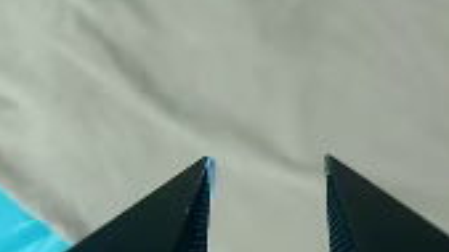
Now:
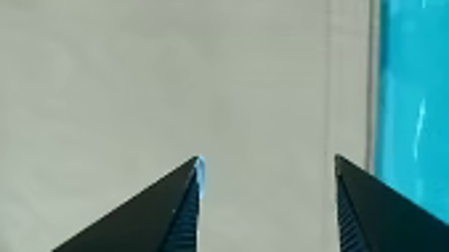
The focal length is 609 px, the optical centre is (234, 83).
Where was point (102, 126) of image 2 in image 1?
[306, 177]
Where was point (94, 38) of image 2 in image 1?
[316, 96]
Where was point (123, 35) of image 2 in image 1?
[346, 99]
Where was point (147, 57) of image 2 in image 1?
[365, 124]
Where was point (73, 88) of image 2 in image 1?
[285, 137]
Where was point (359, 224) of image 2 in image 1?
on the gripper
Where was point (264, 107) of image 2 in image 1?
out of view
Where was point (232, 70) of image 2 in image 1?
out of view
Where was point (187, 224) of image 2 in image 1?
on the gripper
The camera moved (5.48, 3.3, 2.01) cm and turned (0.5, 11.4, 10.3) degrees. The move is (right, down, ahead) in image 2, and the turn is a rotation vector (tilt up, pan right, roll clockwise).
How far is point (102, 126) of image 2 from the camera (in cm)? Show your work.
In image 1: (306, 177)
Lens distortion: small
With the camera's turn undone = (306, 177) rotated by (-0.5, -11.4, -10.3) degrees = (201, 178)
Parallax in x = 201 - 102 = 99 px
Pixels from centre = 201 - 234 = -33 px
Depth = (focal length * move right - pixels from centre * move ahead) / parallax = (609 * 5.48 - (-33) * 2.01) / 99 = (3337.32 - (-66.33)) / 99 = 3403.65 / 99 = 34.4 cm
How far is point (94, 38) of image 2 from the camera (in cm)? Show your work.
In image 1: (316, 96)
Lens distortion: small
With the camera's turn undone = (316, 96) rotated by (-0.5, -11.4, -10.3) degrees = (196, 97)
Parallax in x = 196 - 94 = 102 px
Pixels from centre = 196 - 234 = -38 px
Depth = (focal length * move right - pixels from centre * move ahead) / parallax = (609 * 5.48 - (-38) * 2.01) / 102 = (3337.32 - (-76.38)) / 102 = 3413.7 / 102 = 33.5 cm
